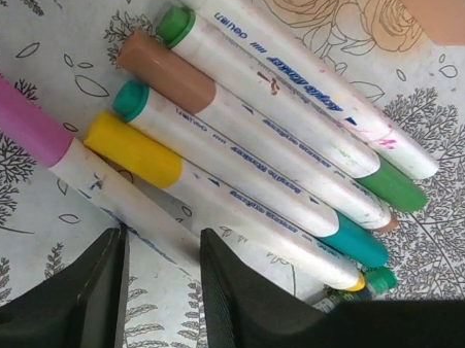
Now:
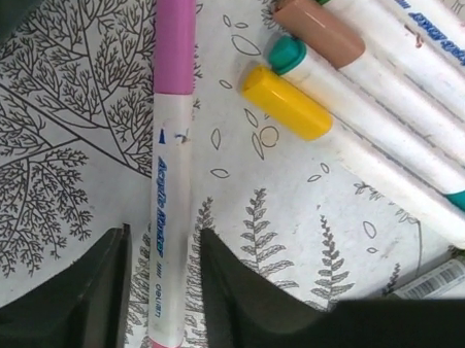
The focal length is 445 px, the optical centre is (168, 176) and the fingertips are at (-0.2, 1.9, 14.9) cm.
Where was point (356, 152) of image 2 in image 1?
[213, 199]
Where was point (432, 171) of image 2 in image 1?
[298, 216]
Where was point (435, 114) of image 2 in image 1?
[298, 160]
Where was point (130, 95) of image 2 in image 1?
out of view
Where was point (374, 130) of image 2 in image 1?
[232, 177]
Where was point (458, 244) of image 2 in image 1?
[331, 284]
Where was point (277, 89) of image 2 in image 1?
[124, 135]
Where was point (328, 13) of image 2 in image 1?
[176, 58]
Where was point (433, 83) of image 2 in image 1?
[296, 129]
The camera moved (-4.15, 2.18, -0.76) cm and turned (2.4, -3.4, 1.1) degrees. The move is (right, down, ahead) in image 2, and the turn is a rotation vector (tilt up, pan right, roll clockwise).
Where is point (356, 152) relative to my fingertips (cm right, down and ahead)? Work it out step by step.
In image 1: (213, 199)
Lens distortion: small
Without the rotation = (213, 199) rotated by (-2.4, 3.4, -1.1) degrees = (241, 217)
Disparity in x = 241 − 356 = -115 px
Pixels from centre = 241 − 168 = 73 px
Depth = (focal length × move right − pixels from centre × move ahead) ÷ disparity = (445 × (-4.15) − 73 × (-0.76)) ÷ (-115) = (-1846.75 − (-55.48)) ÷ (-115) = -1791.27 ÷ (-115) = 15.6 cm
Right of the camera = (x − centre x) × depth ÷ focal length = (356 − 168) × 15.6 ÷ 445 = 6.6 cm
Down from the camera = (y − centre y) × depth ÷ focal length = (152 − 176) × 15.6 ÷ 445 = -0.8 cm
Offset = (right, down, depth) − fingertips = (6.6, -0.8, 15.6) − (-0.2, 1.9, 14.9) = (6.8, -2.7, 0.7) cm
Between the fingers? no
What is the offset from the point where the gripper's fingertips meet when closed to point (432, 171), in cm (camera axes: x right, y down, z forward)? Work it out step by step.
In image 1: (298, 216)
Lens distortion: small
Without the rotation = (298, 216) rotated by (-2.4, 3.4, -1.1) degrees = (329, 233)
Disparity in x = 329 − 432 = -103 px
Pixels from centre = 329 − 168 = 161 px
Depth = (focal length × move right − pixels from centre × move ahead) ÷ disparity = (445 × (-4.15) − 161 × (-0.76)) ÷ (-103) = (-1846.75 − (-122.36)) ÷ (-103) = -1724.39 ÷ (-103) = 16.7 cm
Right of the camera = (x − centre x) × depth ÷ focal length = (432 − 168) × 16.7 ÷ 445 = 9.9 cm
Down from the camera = (y − centre y) × depth ÷ focal length = (171 − 176) × 16.7 ÷ 445 = -0.2 cm
Offset = (right, down, depth) − fingertips = (9.9, -0.2, 16.7) − (-0.2, 1.9, 14.9) = (10.1, -2.1, 1.8) cm
Between the fingers? no
